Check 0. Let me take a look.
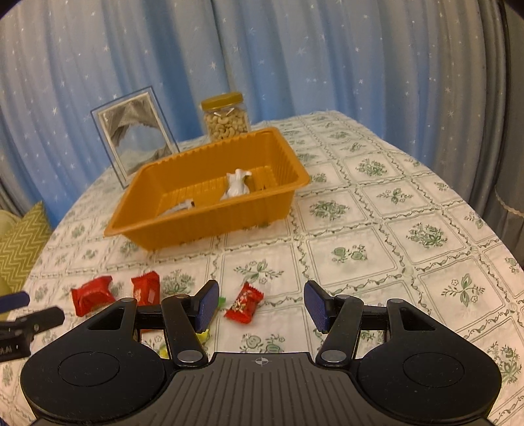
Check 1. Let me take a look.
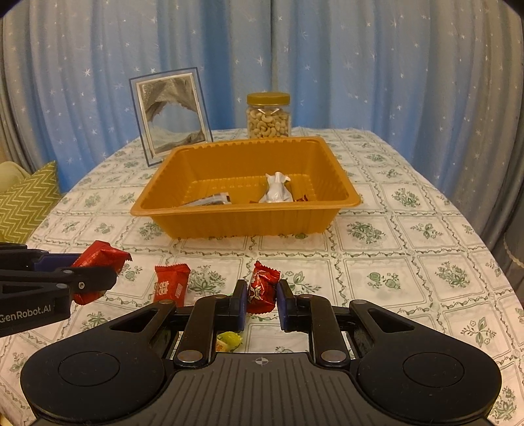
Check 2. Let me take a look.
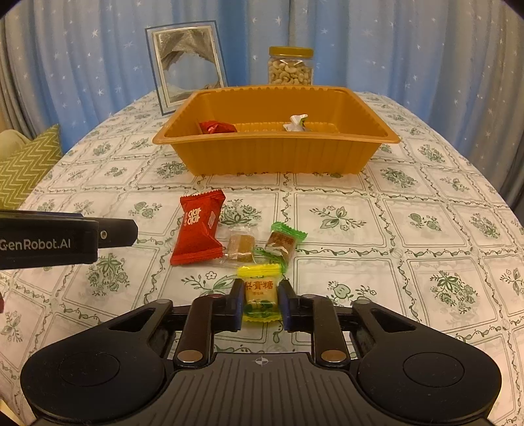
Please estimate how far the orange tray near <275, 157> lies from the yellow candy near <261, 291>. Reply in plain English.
Taking depth into account, the orange tray near <275, 157> and the yellow candy near <261, 291> are 173 mm apart.

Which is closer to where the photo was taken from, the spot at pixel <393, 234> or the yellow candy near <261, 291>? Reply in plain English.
Of the spot at pixel <393, 234> and the yellow candy near <261, 291>, nearest the camera position is the yellow candy near <261, 291>.

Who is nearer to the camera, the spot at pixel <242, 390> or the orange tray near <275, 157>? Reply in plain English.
Between the orange tray near <275, 157> and the spot at pixel <242, 390>, the nearer to the camera turns out to be the spot at pixel <242, 390>.

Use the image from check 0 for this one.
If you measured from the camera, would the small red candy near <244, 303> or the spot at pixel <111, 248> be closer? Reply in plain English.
Depth-wise, of the small red candy near <244, 303> and the spot at pixel <111, 248>, the nearer is the small red candy near <244, 303>.

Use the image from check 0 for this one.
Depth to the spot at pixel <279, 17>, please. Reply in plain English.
Looking through the camera, the spot at pixel <279, 17> is about 565 mm away.

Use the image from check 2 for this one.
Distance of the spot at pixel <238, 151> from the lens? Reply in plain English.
The range from the camera to the spot at pixel <238, 151> is 254 mm.

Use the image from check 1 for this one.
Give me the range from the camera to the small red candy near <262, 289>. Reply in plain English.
The estimated depth of the small red candy near <262, 289> from the camera is 137 mm.

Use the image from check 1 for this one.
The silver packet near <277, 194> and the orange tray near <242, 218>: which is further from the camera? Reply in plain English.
Between the orange tray near <242, 218> and the silver packet near <277, 194>, the one that lies farther from the camera is the silver packet.

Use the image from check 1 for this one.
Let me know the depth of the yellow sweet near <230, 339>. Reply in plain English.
The depth of the yellow sweet near <230, 339> is 186 mm.

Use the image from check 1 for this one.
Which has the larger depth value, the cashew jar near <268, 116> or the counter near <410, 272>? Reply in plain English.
Of the cashew jar near <268, 116> and the counter near <410, 272>, the one farther from the camera is the cashew jar.

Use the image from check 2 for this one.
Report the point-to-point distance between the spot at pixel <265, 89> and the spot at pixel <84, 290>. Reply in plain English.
In the real scene, the spot at pixel <265, 89> and the spot at pixel <84, 290> are separated by 383 mm, point to point.

